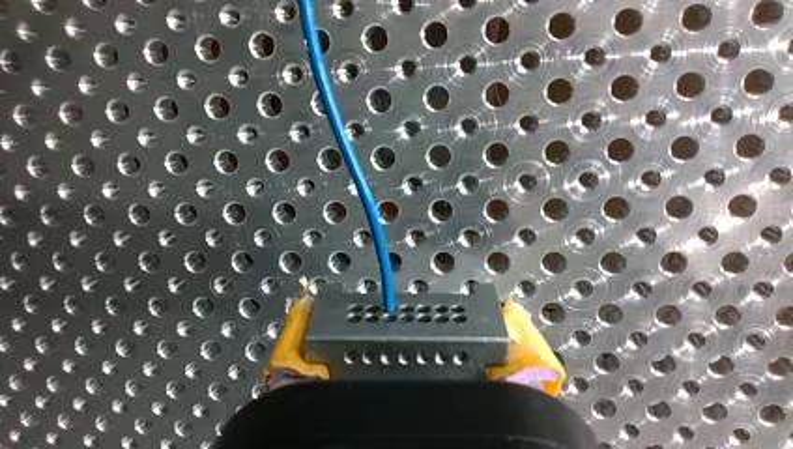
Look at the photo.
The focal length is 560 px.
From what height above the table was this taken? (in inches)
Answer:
It's 7.8 in up.
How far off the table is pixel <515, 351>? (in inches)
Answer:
Its height is 3.6 in.
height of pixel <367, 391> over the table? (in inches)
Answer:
It's 5.0 in up.
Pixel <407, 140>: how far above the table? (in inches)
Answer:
It's 0.0 in up.
